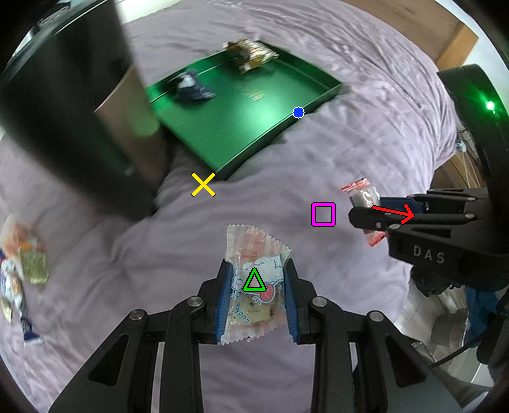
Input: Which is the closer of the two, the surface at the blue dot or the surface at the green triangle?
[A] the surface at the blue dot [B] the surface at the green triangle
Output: [B]
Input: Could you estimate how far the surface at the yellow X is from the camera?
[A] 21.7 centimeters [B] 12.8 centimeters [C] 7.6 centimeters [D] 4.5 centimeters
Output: [A]
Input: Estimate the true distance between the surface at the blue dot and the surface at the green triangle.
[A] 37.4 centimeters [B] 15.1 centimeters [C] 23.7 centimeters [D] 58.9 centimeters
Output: [C]
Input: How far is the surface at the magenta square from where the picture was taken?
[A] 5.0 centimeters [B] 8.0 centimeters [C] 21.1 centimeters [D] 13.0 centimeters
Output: [C]
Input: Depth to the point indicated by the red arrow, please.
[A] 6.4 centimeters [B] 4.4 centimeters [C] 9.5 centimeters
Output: [C]
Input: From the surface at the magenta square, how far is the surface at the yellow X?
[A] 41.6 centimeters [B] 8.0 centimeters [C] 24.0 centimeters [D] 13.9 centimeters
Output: [D]
